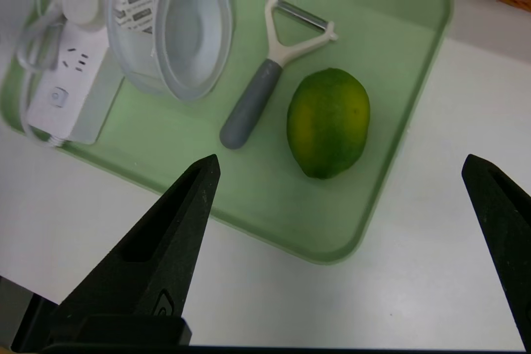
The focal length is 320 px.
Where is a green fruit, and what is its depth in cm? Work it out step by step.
Location: (328, 109)
Endpoints: (328, 69), (328, 178)
Size in pixels = 178 - 69 = 109 px
True size ≈ 8.0 cm
Depth = focal length · true size / size in pixels = 320 · 8.0 / 109 = 23.5 cm
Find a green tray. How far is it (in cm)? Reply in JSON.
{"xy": [306, 214], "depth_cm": 28.4}
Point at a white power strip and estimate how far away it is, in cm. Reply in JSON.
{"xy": [76, 89], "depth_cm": 28.2}
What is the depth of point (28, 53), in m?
0.291
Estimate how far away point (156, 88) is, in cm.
24.3
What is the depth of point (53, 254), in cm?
31.2
